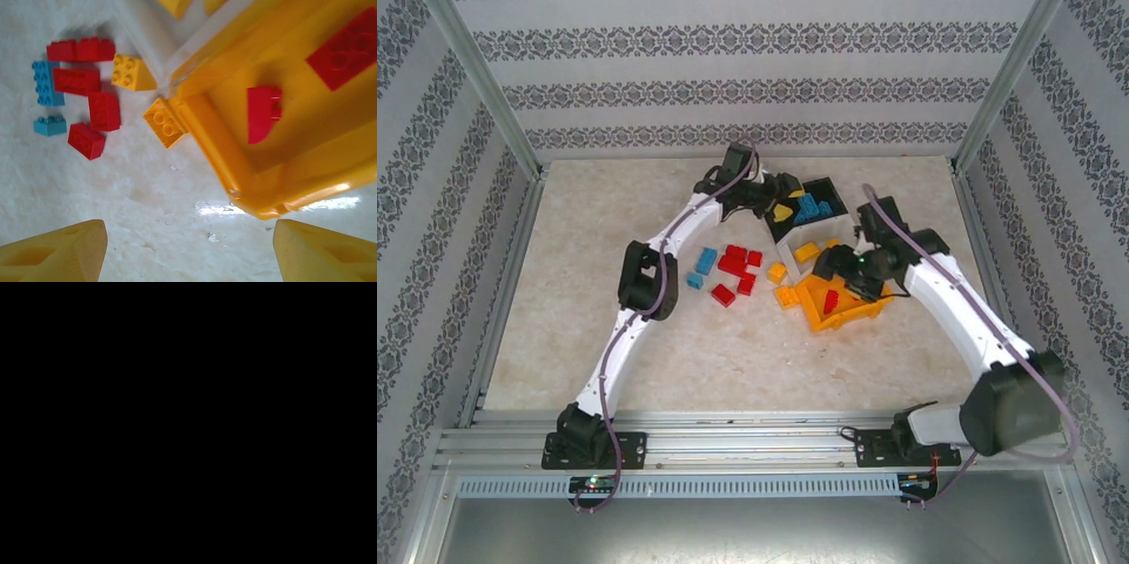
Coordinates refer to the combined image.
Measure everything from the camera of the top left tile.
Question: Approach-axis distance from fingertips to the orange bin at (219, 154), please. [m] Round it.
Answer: roughly 0.11 meters

